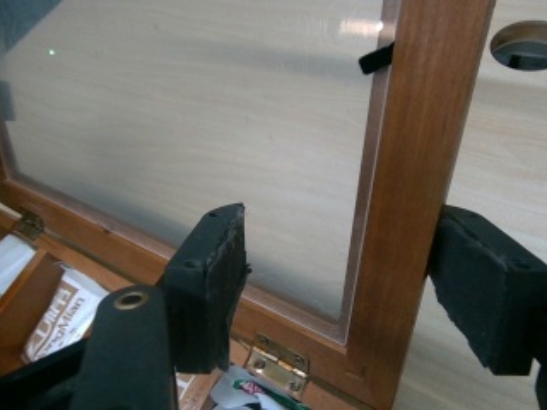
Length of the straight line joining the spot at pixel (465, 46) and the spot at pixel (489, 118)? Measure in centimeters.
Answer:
18.0cm
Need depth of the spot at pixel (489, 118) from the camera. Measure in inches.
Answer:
8.5in
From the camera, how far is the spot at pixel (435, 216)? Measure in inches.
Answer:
3.0in
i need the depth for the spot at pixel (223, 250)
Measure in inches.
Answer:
2.9in
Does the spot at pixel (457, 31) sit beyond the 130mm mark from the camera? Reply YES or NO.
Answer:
NO
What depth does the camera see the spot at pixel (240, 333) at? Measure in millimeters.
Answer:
142mm
